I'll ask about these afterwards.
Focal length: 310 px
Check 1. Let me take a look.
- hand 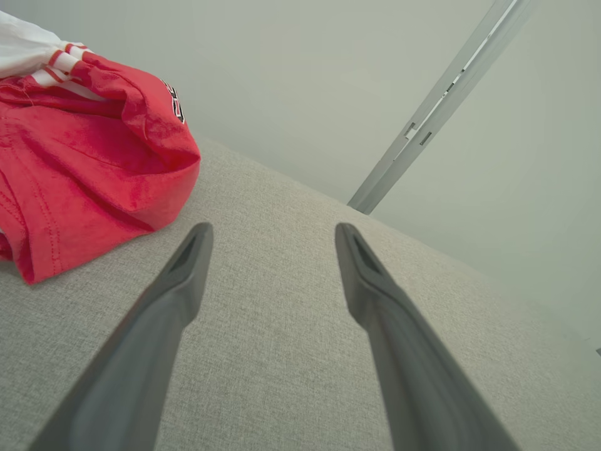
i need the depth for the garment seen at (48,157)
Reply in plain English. Depth: 7.3 inches.
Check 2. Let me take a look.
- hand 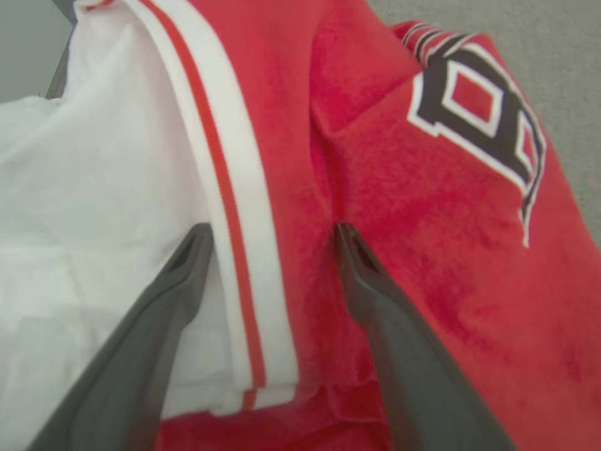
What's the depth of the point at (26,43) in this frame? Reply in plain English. 15.0 inches.
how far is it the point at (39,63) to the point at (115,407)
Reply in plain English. It's about 23.3 inches.
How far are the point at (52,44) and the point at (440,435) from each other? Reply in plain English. About 25.5 inches apart.
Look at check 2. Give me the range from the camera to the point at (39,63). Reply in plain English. Close to 16.2 inches.
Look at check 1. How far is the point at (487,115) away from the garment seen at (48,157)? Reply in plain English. Roughly 32.7 inches.
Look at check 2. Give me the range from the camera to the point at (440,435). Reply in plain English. It's 2.2 inches away.
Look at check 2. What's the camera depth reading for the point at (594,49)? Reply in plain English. 7.1 inches, roughly.
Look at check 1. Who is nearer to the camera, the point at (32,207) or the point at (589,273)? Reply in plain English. That would be the point at (32,207).
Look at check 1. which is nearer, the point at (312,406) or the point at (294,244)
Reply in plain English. It's the point at (312,406).
